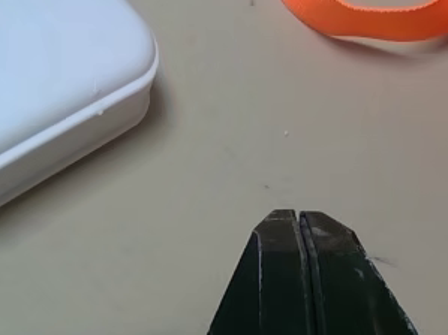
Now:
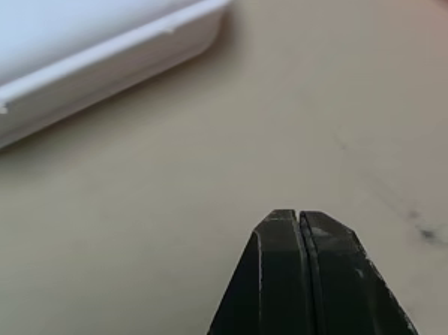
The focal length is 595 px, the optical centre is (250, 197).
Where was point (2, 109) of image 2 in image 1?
out of view
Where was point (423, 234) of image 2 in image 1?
hidden
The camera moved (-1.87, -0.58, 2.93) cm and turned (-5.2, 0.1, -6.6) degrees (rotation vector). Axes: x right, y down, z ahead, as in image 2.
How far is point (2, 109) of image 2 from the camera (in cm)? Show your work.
Same point in image 1: out of view, so can't triangulate
Estimated depth ≈ 11.2 cm
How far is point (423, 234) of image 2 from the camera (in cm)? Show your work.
Same point in image 1: hidden, so can't triangulate
Estimated depth ≈ 16.4 cm
